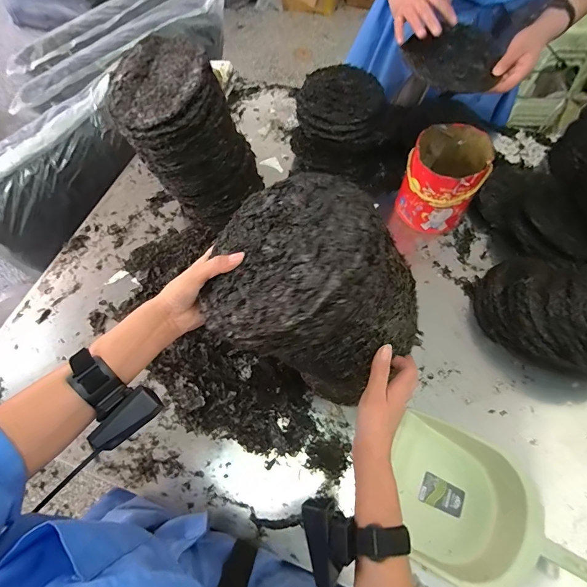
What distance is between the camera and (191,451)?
0.660m

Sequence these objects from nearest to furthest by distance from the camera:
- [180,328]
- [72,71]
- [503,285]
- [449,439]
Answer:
[180,328] < [449,439] < [503,285] < [72,71]

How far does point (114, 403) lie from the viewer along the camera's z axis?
36.2 centimetres

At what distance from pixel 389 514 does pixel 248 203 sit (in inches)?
14.36

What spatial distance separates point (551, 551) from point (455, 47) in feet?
2.933

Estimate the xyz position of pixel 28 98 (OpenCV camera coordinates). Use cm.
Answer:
(-86.1, -63.5, 115.0)

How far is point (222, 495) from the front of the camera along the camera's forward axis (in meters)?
0.623

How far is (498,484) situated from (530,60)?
0.779 meters

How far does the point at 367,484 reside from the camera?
1.151ft

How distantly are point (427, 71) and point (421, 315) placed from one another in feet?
1.616

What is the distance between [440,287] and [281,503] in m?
0.553

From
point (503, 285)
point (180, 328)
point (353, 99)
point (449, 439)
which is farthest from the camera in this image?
point (353, 99)

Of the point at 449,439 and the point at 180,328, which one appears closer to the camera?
the point at 180,328

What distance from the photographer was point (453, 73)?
2.284 feet

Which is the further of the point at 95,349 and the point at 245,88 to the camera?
the point at 245,88

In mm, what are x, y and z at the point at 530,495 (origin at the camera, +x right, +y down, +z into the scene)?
(361, 308, 540)

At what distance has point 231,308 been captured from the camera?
1.172 feet

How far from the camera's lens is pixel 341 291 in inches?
11.80

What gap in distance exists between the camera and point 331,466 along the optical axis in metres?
0.636

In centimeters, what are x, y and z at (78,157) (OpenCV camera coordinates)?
(-62.4, -39.5, 102.6)

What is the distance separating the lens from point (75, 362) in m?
0.359

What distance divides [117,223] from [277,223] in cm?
72.0
